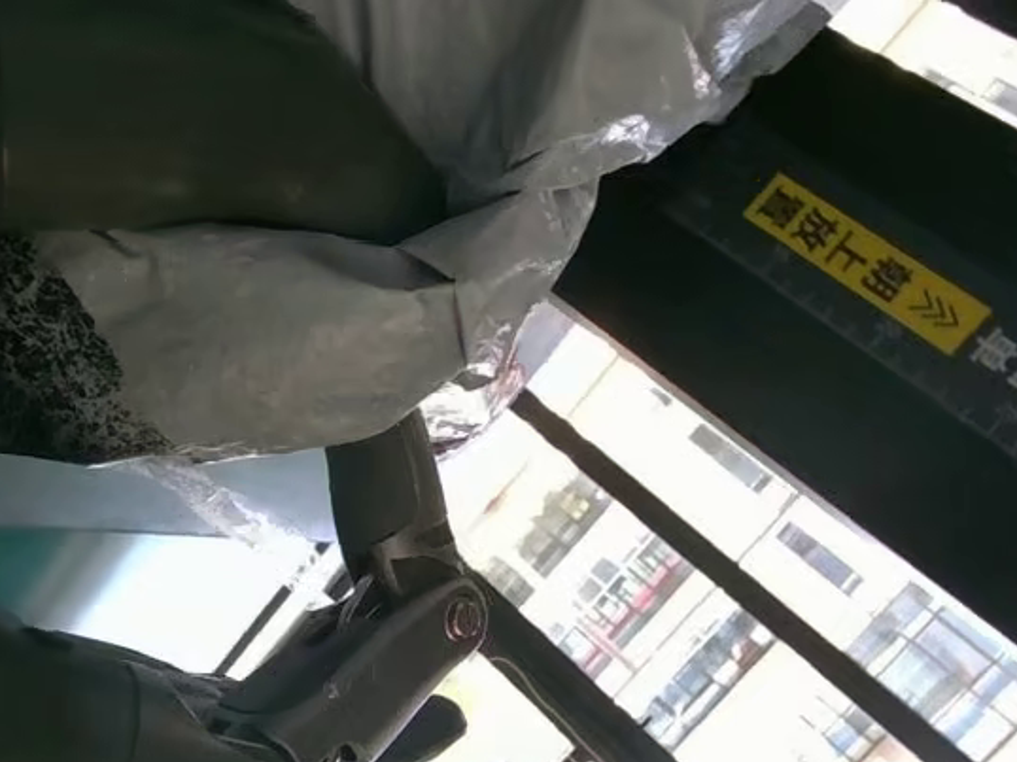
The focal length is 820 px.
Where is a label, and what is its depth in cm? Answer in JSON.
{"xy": [798, 218], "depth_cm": 30.4}
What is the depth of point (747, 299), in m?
0.31
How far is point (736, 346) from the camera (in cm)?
30.9
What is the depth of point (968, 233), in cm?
28.4
